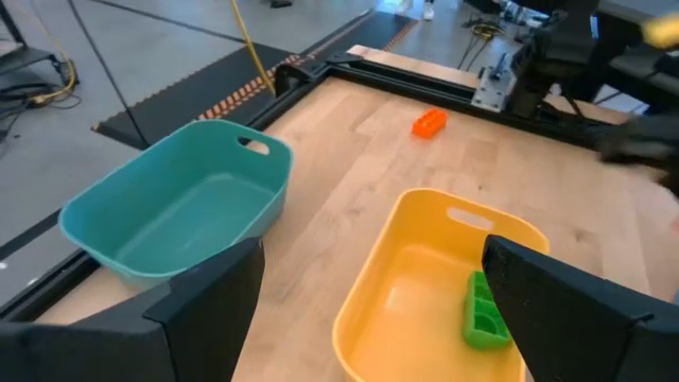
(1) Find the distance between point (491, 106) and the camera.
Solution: Its depth is about 0.60 m.
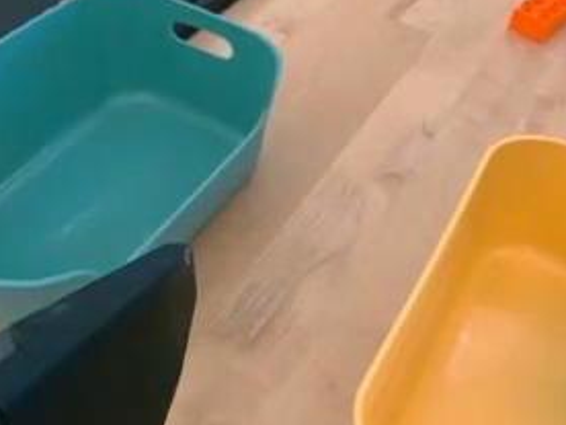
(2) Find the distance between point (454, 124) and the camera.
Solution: Its depth is about 0.46 m.
